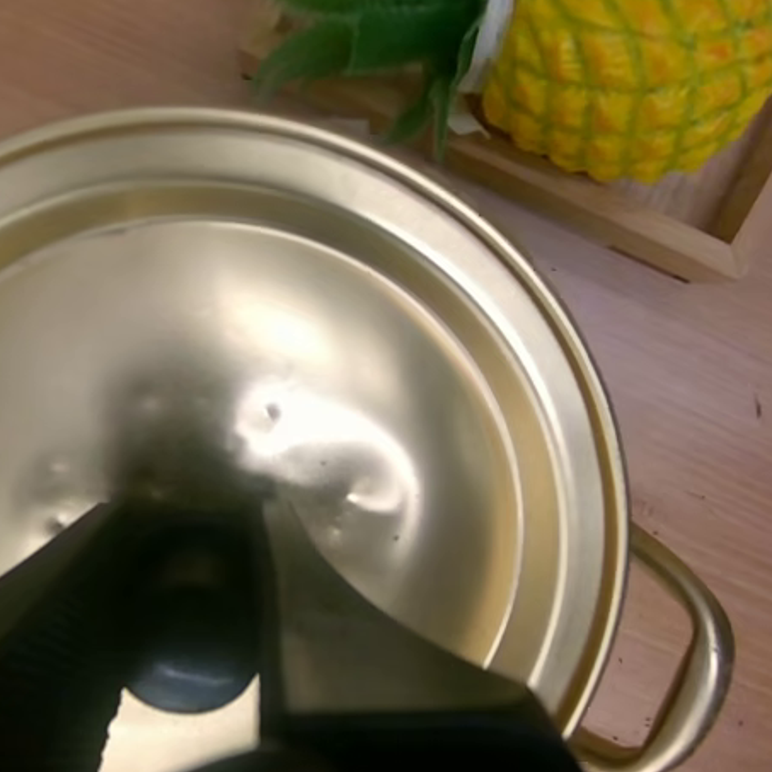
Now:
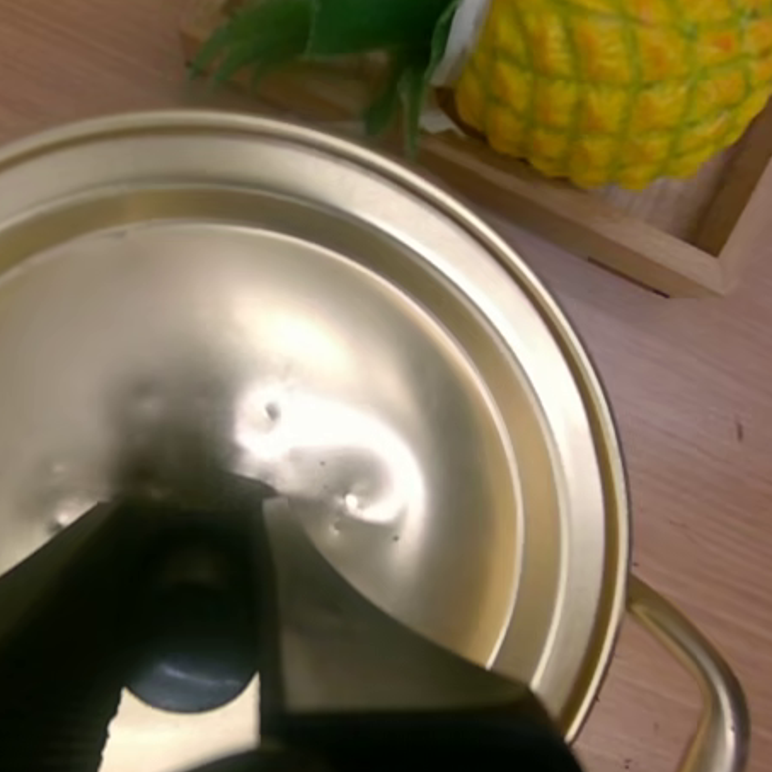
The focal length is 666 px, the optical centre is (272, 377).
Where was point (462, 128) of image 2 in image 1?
[488, 129]
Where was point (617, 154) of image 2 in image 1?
[627, 150]
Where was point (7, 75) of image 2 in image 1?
[85, 88]
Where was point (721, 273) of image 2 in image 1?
[734, 259]
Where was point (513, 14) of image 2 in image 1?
[530, 30]
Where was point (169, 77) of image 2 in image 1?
[226, 87]
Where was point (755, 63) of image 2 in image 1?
[751, 68]
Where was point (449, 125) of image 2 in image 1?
[476, 127]
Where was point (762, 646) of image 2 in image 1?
out of view
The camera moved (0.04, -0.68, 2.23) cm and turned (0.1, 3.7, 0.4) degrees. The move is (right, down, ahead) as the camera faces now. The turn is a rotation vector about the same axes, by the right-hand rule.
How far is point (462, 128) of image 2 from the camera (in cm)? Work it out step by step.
Match in image 1: (488, 129)
Lens distortion: small
Without the rotation = (488, 129) rotated by (-0.1, -3.7, -0.4) degrees = (440, 134)
Parallax in x = 440 - 462 = -22 px
Pixels from centre = 440 - 272 = 168 px
Depth = (focal length · move right - pixels from centre · move ahead) / parallax = (666 · 0.04 - 168 · 2.23) / (-22) = (26.64 - 374.64) / (-22) = -348 / (-22) = 15.8 cm
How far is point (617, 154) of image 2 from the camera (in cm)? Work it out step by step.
Match in image 1: (627, 150)
Lens distortion: small
Without the rotation = (627, 150) rotated by (-0.1, -3.7, -0.4) degrees = (572, 156)
Parallax in x = 572 - 617 = -45 px
Pixels from centre = 572 - 272 = 300 px
Depth = (focal length · move right - pixels from centre · move ahead) / parallax = (666 · 0.04 - 300 · 2.23) / (-45) = (26.64 - 669) / (-45) = -642.36 / (-45) = 14.3 cm
